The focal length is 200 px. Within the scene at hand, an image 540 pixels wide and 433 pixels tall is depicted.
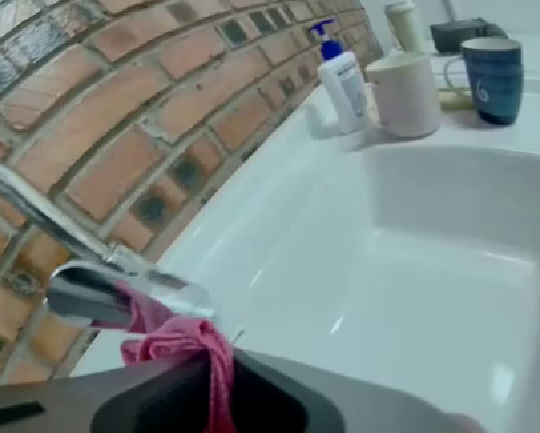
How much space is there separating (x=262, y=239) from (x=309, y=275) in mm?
71

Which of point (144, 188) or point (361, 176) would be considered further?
point (361, 176)

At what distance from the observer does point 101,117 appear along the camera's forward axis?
0.530ft

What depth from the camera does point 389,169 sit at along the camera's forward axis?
10.77 inches

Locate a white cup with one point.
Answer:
[405,92]

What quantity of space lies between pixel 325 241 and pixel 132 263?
0.735 ft

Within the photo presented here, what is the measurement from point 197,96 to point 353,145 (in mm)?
239

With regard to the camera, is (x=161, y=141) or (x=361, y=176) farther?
(x=361, y=176)

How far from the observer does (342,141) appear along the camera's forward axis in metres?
0.332

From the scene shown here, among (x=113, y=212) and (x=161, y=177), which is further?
(x=161, y=177)

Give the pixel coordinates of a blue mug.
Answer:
[492,79]

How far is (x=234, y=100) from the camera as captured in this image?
28.8 cm

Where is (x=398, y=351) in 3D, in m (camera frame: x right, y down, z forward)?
(0.153, 0.142, 0.186)

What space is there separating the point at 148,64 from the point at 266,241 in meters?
0.266

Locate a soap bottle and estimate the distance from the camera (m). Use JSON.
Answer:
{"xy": [342, 72], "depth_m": 0.276}

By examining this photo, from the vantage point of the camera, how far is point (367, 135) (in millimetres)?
310

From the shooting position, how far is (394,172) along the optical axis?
0.271m

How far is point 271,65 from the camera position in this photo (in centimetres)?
33.9

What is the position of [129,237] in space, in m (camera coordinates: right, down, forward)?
(-0.161, 0.021, 0.194)

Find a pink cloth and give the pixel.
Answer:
[217, 427]

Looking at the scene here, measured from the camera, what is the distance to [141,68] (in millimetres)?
185
